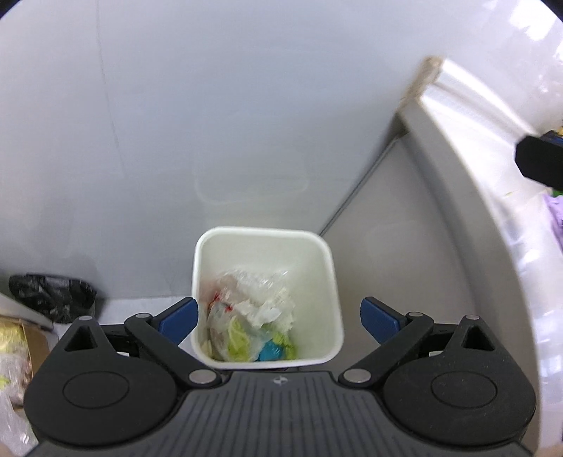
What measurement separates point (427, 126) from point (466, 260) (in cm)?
14.6

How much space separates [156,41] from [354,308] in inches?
18.26

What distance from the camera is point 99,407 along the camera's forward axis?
3.8 centimetres

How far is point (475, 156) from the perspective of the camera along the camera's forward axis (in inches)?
8.12

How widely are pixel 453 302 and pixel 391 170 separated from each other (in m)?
0.19

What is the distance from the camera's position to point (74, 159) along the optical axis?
0.24 metres

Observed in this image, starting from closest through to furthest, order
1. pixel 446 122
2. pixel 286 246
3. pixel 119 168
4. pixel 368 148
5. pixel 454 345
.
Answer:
pixel 454 345 → pixel 446 122 → pixel 119 168 → pixel 368 148 → pixel 286 246

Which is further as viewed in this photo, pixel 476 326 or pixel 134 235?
pixel 134 235

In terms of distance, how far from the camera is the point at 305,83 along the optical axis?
0.23 m

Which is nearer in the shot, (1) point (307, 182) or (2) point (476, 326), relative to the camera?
(2) point (476, 326)

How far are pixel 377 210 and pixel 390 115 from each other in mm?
142

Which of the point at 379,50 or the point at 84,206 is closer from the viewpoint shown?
the point at 379,50

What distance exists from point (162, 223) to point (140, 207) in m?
0.05

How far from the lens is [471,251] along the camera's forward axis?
0.20 m

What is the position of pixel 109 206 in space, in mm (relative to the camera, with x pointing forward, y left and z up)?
(334, 261, 44)

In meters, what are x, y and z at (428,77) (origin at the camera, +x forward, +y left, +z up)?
(0.213, -0.165, 0.176)

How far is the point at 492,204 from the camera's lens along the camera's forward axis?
17.0 cm

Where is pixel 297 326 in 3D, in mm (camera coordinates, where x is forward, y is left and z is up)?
(501, -35, -183)

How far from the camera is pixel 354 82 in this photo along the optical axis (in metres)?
0.23

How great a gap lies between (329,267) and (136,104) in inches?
13.75

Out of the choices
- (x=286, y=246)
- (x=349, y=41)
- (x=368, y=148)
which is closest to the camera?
(x=349, y=41)

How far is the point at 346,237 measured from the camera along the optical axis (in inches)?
17.73

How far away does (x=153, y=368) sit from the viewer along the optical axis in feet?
0.19
